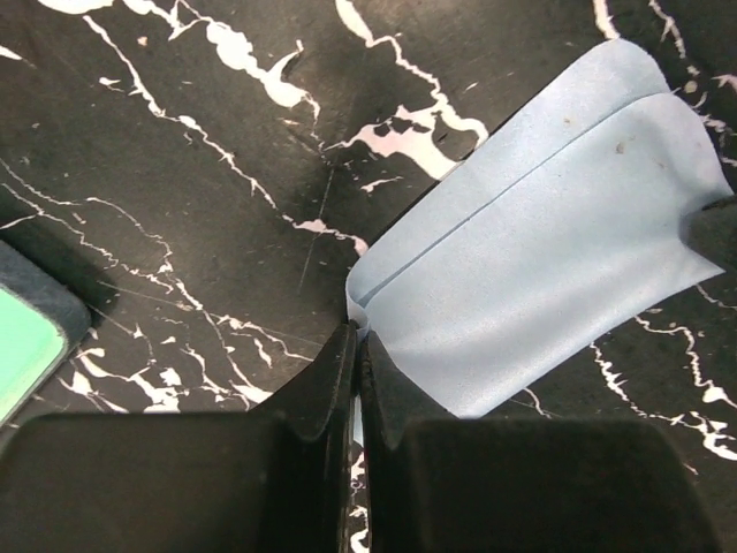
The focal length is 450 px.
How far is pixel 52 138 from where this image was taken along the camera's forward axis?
12.6cm

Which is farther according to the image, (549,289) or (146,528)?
(549,289)

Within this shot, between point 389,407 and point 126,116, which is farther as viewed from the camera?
point 126,116

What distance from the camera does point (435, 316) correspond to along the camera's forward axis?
14.5 cm

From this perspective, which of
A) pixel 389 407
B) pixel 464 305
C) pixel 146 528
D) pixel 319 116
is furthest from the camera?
pixel 464 305

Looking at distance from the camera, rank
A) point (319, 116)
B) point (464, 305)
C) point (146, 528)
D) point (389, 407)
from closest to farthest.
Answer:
point (146, 528) < point (389, 407) < point (319, 116) < point (464, 305)

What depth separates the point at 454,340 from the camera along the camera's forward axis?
0.147 metres

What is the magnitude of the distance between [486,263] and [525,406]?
0.061m

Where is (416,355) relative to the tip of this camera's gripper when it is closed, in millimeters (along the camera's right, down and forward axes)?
(20, 6, 0)

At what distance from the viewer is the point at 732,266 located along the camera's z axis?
116 mm

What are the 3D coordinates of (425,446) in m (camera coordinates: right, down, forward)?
(0.005, 0.012, 0.032)

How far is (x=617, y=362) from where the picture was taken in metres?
0.155

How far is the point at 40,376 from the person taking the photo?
14.0cm

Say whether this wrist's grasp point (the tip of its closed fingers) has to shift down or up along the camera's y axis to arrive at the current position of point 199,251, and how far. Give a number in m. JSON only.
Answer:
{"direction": "up", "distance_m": 0.027}

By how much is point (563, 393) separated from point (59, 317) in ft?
0.550

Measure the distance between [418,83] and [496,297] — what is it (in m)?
0.067

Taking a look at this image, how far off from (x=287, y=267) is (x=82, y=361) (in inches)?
3.29

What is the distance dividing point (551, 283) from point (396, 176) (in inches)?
2.27

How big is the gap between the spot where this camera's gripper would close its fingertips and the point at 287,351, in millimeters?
25

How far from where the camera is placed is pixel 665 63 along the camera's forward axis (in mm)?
116

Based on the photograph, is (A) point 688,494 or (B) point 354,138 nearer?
(A) point 688,494

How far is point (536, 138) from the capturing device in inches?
4.86

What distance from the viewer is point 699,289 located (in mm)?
142

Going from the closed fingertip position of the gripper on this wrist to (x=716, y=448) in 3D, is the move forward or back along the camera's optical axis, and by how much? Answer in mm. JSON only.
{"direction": "forward", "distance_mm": 21}

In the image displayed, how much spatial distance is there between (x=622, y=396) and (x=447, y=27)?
0.449ft

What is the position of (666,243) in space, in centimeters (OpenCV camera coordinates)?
(8.9, -1.0, 13.0)

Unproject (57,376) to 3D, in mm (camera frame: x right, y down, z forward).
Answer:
(-109, 35, 161)
